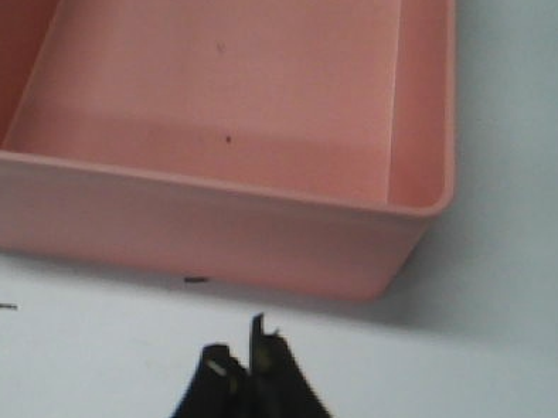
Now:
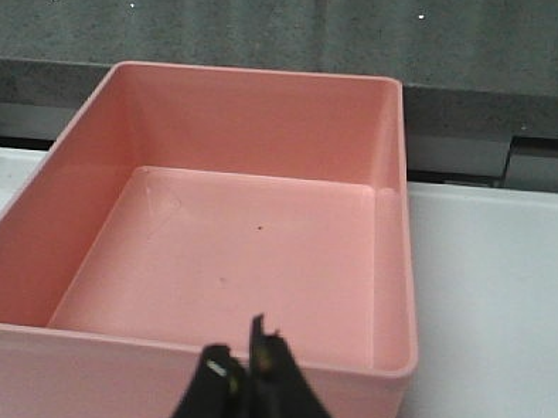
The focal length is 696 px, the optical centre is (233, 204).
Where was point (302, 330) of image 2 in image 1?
[309, 118]
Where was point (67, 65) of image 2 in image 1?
out of view
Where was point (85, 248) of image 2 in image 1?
[53, 5]
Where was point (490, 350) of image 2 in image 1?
[526, 134]
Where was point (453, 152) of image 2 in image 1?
out of view
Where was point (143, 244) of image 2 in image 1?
out of view
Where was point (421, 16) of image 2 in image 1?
out of view
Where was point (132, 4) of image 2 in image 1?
out of view
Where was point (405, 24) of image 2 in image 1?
out of view
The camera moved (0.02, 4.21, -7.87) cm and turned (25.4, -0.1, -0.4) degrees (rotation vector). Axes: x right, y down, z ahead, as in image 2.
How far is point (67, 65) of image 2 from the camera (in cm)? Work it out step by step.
In image 1: out of view, so can't triangulate
Depth by eye ≈ 61.3 cm
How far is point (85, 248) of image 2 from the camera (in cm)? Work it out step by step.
In image 1: (53, 5)
Lens distortion: small
With the camera's turn undone = (53, 5) rotated by (-25.4, 0.1, 0.4) degrees = (59, 319)
Shift in y = 319 - 248 = 71 px
Pixels from centre = 319 - 204 = 115 px
Depth = (focal length × move down - pixels from centre × move ahead) / shift = (696 × 4.21 - 115 × (-7.87)) / 71 = (2930.16 - (-905.05)) / 71 = 3835.21 / 71 = 54.0 cm
